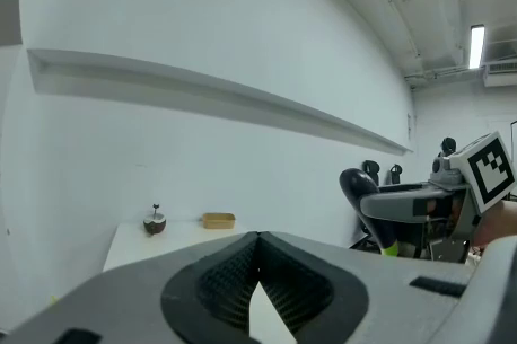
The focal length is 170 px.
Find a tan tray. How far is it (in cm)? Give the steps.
Position in the image: (211, 220)
Edges: (202, 221), (235, 221)
Apparent span = 235 - 202 = 33 px
Physical span ≈ 16.5 cm
Depth = focal length · physical span / apparent span = 170 · 16.5 / 33 = 85.0 cm
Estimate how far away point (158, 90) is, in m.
0.754
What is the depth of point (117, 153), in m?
0.663
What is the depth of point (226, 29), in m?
0.781
